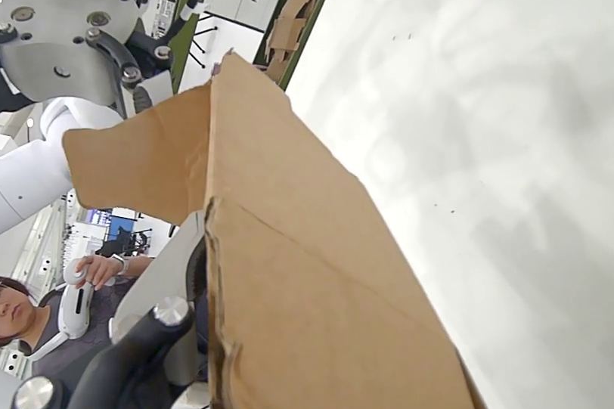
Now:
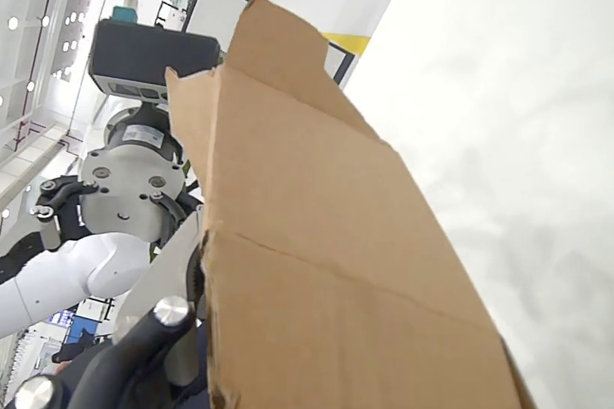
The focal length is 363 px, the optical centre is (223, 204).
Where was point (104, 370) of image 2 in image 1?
on the gripper
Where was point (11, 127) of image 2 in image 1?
hidden
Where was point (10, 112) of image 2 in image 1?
hidden
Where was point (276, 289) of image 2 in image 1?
moved
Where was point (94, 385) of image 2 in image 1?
on the gripper
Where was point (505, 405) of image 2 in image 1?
on the gripper
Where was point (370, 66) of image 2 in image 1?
out of view
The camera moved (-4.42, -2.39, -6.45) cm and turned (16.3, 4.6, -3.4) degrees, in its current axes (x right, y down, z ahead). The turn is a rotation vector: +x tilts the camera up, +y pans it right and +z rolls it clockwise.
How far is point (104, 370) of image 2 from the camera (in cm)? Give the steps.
In image 1: it moves with the camera, so can't triangulate
Depth ≈ 6.9 cm
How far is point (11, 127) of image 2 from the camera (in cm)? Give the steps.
In image 1: hidden, so can't triangulate
Depth ≈ 675.1 cm
